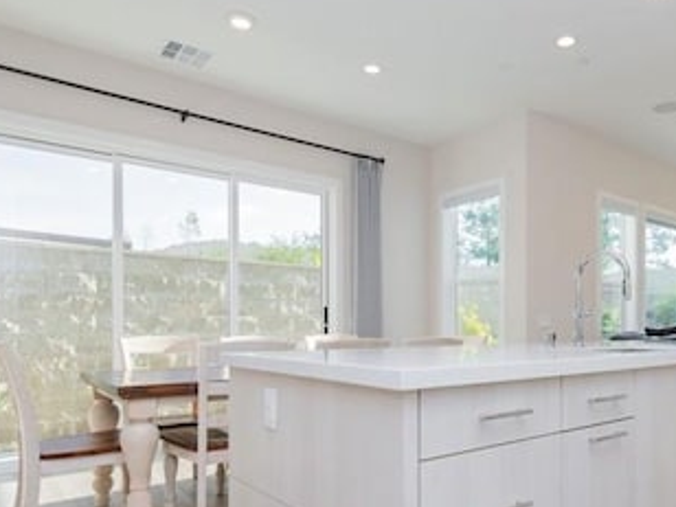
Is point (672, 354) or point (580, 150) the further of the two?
point (580, 150)

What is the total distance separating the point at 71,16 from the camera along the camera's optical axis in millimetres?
4108

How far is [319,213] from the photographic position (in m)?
5.44

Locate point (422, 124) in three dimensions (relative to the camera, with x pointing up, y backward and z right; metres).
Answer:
(1.23, -5.33, 0.90)

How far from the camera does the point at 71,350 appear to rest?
4.31 metres

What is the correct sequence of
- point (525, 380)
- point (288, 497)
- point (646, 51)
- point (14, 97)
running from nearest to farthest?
1. point (525, 380)
2. point (288, 497)
3. point (646, 51)
4. point (14, 97)

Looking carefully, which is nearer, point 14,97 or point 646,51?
point 646,51

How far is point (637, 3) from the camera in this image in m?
3.12

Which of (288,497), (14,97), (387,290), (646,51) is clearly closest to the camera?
(288,497)

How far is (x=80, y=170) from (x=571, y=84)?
3816 mm

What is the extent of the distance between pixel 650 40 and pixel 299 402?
3.58 metres

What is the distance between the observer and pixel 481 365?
114 centimetres

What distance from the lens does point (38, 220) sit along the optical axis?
441cm

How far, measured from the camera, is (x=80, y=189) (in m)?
4.55

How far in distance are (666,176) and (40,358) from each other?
652 centimetres

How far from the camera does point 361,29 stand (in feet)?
12.5

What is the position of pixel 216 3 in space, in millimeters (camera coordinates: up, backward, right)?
(1463, -3719, -641)

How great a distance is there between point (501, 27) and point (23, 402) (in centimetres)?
335

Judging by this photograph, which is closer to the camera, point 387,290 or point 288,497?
point 288,497

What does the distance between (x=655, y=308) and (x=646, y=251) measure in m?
0.78

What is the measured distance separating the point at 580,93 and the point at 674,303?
3.54m

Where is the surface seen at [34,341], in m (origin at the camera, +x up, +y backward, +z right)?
(-0.67, -4.25, -2.01)

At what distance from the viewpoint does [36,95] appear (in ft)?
14.4
